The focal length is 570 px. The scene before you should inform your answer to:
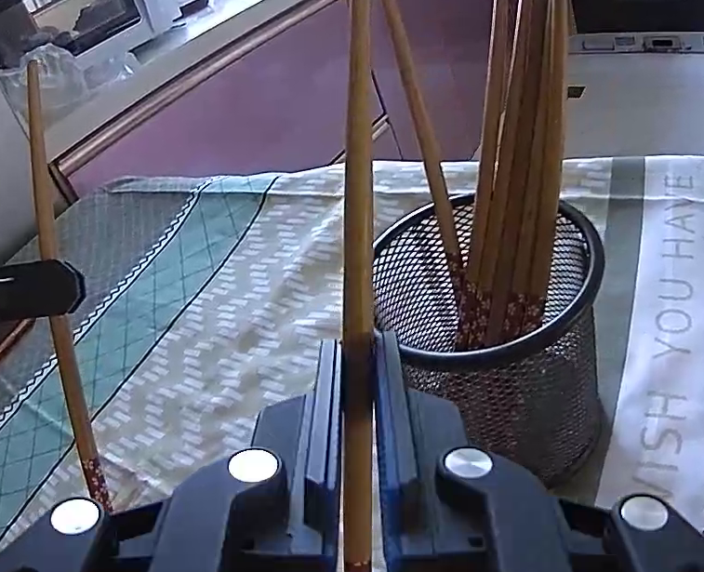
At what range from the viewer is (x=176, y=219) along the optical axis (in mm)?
516

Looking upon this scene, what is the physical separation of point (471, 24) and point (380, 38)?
54.5 centimetres

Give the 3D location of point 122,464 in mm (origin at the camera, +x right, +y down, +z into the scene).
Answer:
(-134, 108, 307)

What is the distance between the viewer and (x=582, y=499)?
0.692 feet

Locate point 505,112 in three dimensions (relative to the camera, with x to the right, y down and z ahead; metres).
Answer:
(0.060, -0.066, 0.208)

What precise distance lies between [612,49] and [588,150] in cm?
82.3

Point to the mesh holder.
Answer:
[523, 392]

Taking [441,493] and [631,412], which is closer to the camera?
[441,493]

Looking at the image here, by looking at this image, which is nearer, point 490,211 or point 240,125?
point 490,211

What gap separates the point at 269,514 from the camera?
7.7 centimetres

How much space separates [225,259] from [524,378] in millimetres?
311

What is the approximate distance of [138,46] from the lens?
92.2cm

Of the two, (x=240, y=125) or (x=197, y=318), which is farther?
(x=240, y=125)

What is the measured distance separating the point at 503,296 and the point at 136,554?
174 mm

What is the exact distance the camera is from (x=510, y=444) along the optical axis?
0.200 meters

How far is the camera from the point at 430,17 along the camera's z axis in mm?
1429

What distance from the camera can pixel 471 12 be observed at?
1.620 m

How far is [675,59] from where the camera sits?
76.89 inches
